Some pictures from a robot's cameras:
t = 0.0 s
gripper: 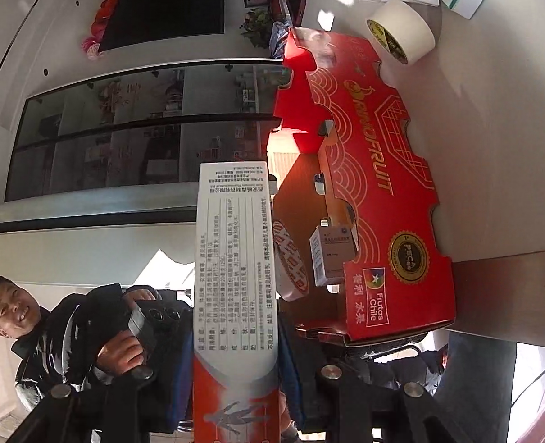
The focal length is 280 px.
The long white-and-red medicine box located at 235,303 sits 10.7 cm from the camera.
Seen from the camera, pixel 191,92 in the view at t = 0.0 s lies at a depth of 158.9 cm.
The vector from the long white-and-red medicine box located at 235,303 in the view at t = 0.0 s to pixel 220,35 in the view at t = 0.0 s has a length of 240.8 cm.
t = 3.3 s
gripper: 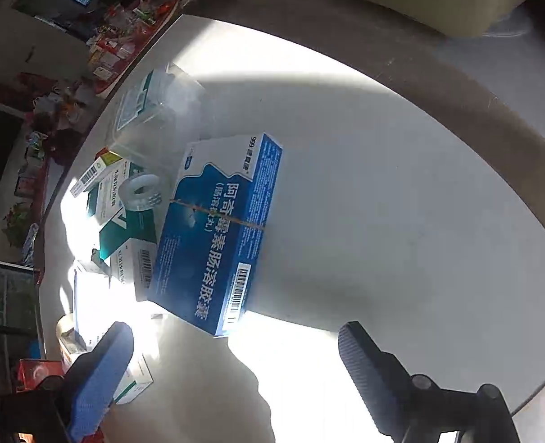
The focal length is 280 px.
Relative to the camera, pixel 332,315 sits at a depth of 14.2 cm.
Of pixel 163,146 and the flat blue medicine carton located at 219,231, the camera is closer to the flat blue medicine carton located at 219,231.
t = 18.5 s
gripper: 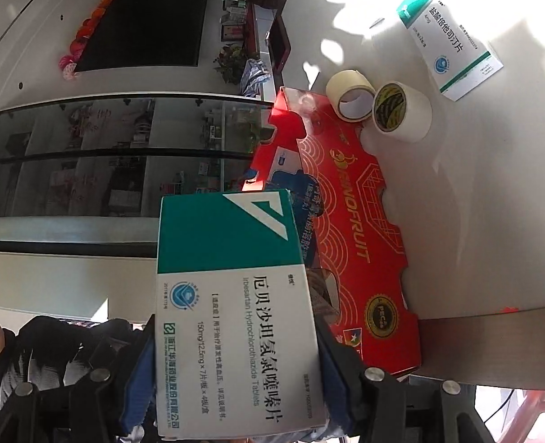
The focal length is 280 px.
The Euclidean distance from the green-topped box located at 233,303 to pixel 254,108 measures 187.1 cm.
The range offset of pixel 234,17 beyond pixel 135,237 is 125.6 cm.
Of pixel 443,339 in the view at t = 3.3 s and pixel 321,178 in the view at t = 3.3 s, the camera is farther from pixel 321,178 in the view at t = 3.3 s.
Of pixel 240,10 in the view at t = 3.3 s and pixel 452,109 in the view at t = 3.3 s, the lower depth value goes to pixel 452,109 in the view at t = 3.3 s.
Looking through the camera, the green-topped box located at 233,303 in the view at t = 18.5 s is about 9.8 cm away.
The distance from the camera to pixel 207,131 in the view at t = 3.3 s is 24.0 cm.
